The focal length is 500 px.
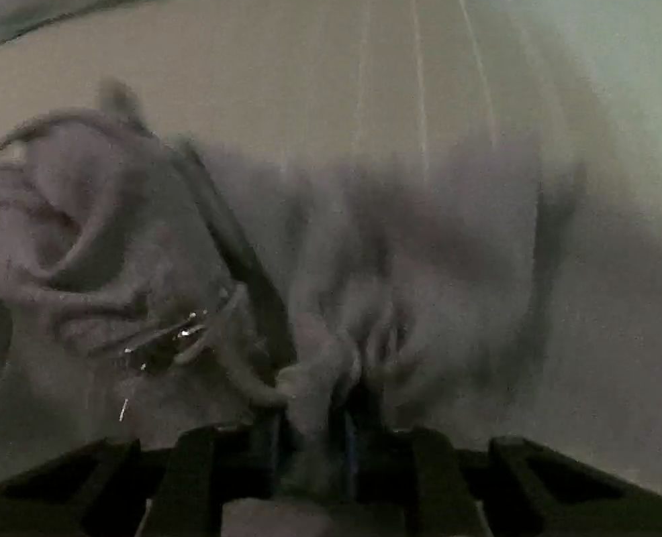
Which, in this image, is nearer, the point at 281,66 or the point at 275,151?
the point at 275,151

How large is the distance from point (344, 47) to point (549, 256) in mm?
213

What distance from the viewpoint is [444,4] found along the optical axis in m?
0.349

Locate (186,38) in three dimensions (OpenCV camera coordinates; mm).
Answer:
(-122, -199, 386)

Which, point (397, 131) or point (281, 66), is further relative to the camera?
point (281, 66)

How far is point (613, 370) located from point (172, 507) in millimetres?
169

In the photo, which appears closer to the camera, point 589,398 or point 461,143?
point 589,398

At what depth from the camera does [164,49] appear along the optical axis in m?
0.383

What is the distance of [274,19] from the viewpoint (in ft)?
1.232

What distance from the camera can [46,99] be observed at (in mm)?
384

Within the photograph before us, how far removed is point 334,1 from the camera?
37.9 cm

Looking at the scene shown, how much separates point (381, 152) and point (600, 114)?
0.444 feet

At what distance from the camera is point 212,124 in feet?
0.986

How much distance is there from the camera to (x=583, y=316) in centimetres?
18.2

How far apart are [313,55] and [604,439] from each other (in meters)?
0.294

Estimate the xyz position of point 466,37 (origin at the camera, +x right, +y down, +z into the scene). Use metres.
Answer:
(0.096, -0.162, 0.316)

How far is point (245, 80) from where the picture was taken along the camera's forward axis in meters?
0.325
